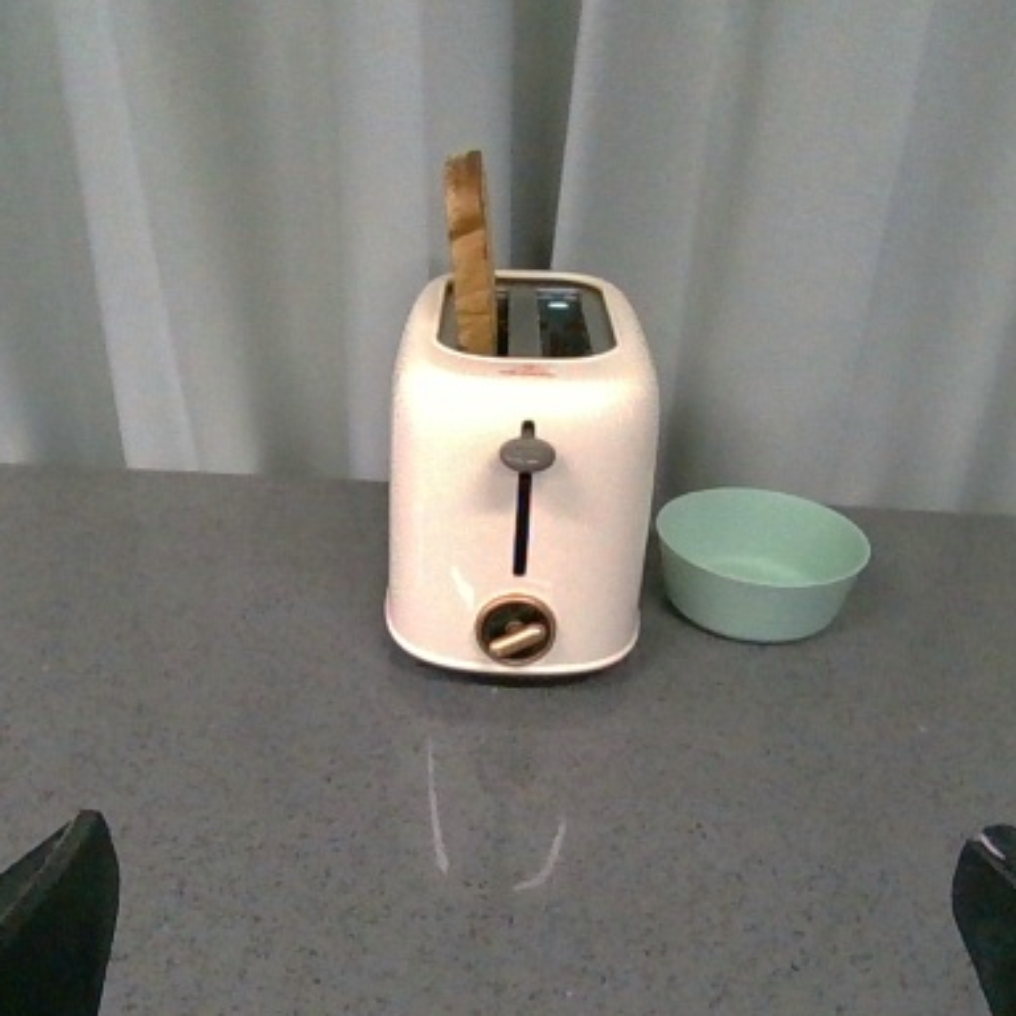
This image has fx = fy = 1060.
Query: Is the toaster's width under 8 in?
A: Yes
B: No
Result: A
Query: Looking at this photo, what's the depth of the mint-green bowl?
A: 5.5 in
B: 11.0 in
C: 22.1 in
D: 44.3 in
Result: C
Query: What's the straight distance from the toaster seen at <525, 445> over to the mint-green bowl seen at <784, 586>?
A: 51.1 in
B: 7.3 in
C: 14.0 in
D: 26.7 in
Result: B
